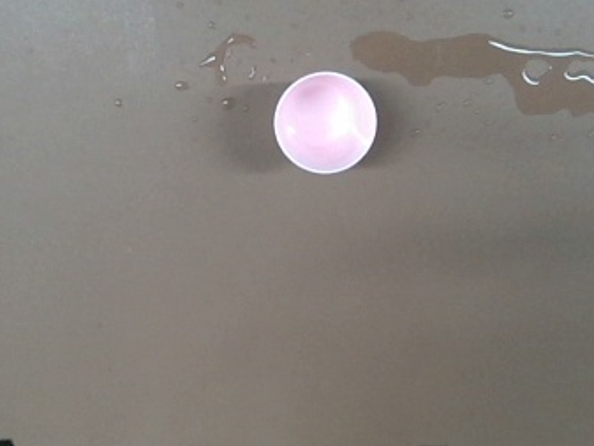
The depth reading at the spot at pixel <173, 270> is 63.4 cm.
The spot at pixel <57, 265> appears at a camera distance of 63.0 cm.
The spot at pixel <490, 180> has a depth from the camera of 62.0 cm.
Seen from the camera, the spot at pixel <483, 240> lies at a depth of 63.5 cm.
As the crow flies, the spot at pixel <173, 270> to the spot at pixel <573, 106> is 38.5 cm.
